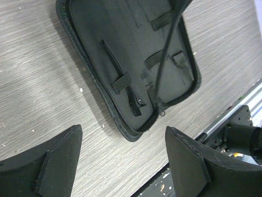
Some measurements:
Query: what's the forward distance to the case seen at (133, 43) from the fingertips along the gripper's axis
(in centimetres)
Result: Approximately 18.5 cm
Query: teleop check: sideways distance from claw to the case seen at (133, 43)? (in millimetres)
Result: Right by 15 mm
